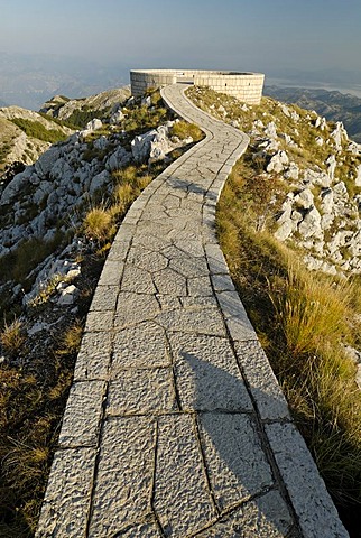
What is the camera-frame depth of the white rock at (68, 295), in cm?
375.4
